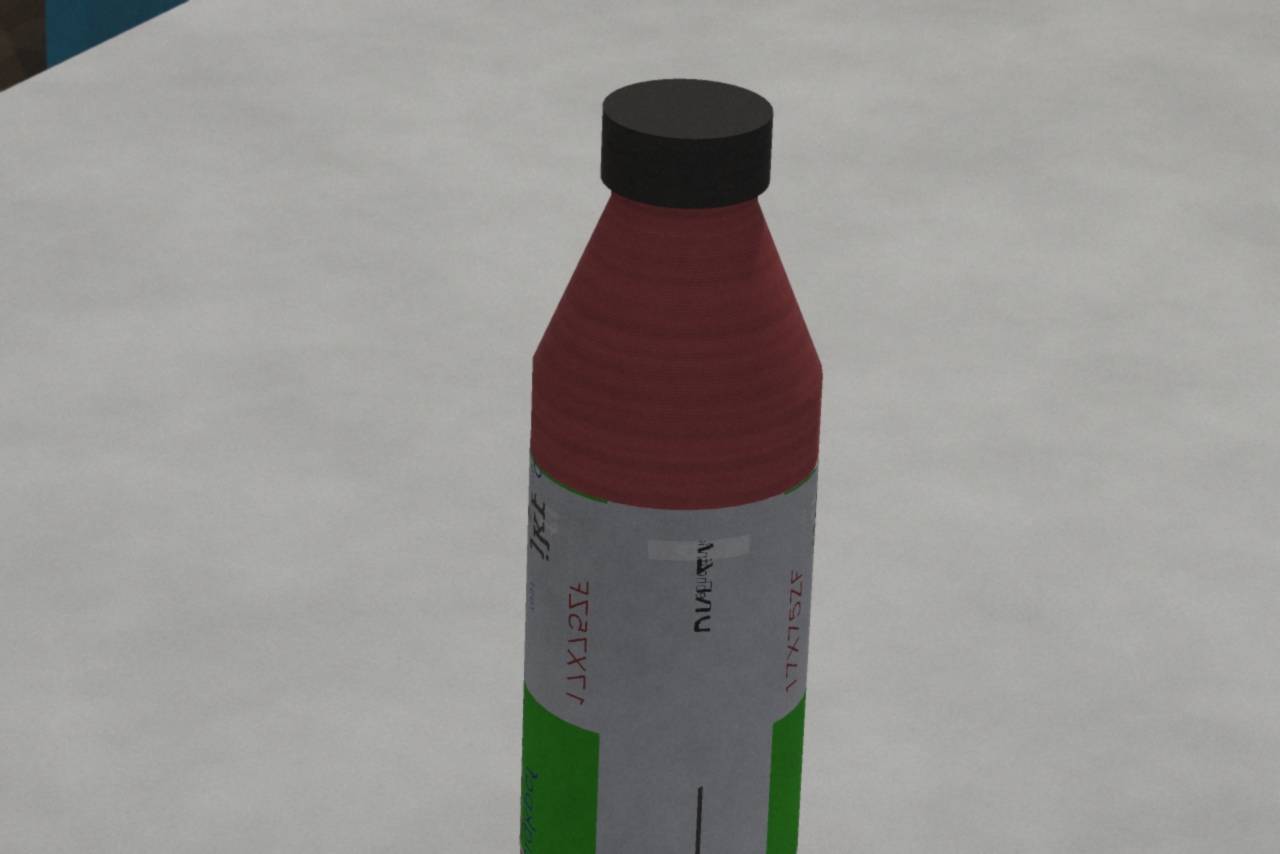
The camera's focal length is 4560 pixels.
The bottle at (671,502) has a depth from the camera of 801 mm.
The spot at pixel (711,697) has a depth from the camera of 818 mm.
The spot at pixel (418,441) has a depth from the camera of 1055 mm.
The spot at pixel (262,531) has a depth from the camera of 1009 mm.
The spot at pixel (1110,172) has a depth from the camera of 1227 mm.
The spot at pixel (146,155) has a depth from the camera of 1215 mm.
The spot at pixel (716,303) is at a depth of 795 mm.
